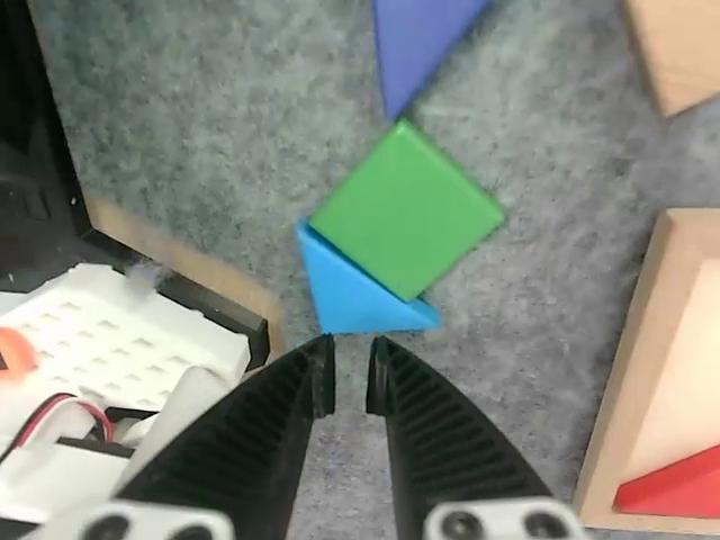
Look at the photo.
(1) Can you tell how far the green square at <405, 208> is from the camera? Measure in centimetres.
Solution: Looks like 12.6 centimetres.
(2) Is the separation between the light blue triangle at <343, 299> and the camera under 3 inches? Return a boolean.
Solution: False
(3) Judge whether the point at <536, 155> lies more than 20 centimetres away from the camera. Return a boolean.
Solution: False
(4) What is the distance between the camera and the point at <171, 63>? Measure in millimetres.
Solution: Looks like 120 millimetres.
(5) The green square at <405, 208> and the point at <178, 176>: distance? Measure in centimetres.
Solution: I'd say 6.0 centimetres.
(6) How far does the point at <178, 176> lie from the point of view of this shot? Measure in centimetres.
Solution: Around 13.5 centimetres.
